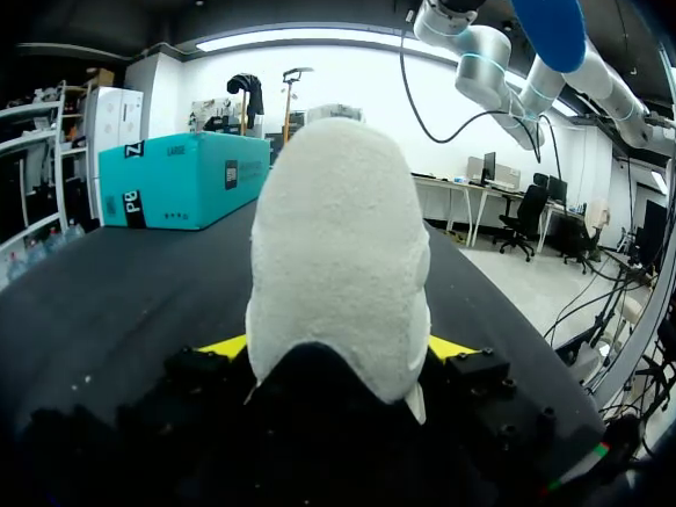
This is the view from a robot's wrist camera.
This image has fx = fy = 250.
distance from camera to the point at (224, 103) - 2.61 metres
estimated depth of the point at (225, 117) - 2.32 metres
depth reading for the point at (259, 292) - 0.07 metres
